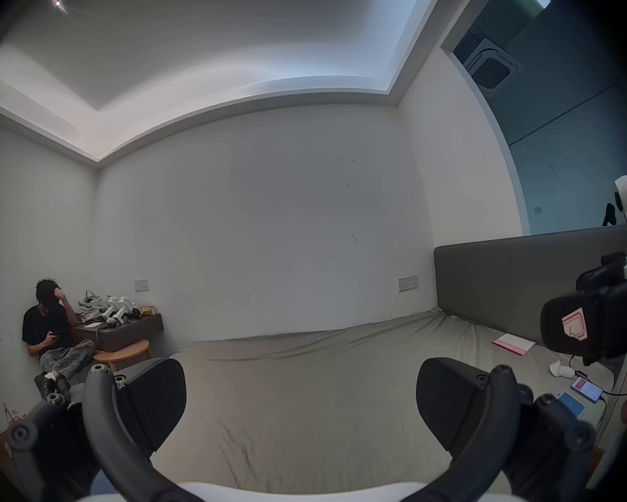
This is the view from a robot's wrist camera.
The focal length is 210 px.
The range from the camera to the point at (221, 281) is 1.38m.
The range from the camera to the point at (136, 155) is 1.39m.
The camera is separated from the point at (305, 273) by 1.42m.
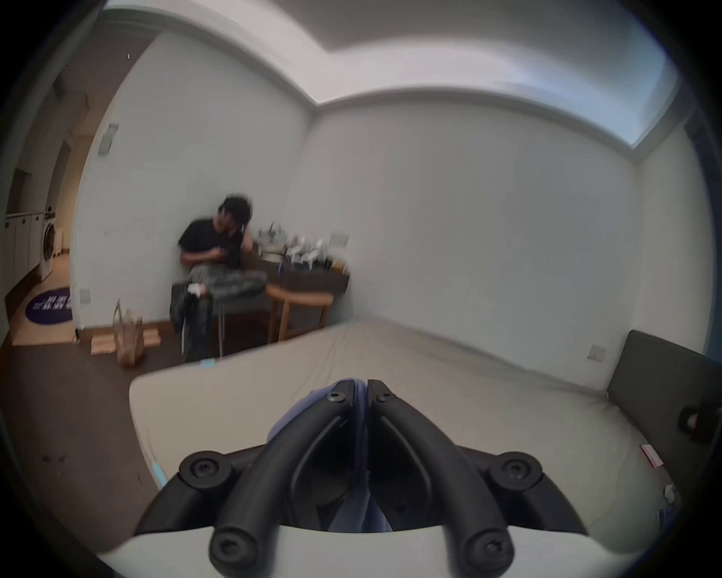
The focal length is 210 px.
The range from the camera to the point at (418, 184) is 1.41m.
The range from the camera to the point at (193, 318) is 0.88m.
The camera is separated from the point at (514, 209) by 1.11m.
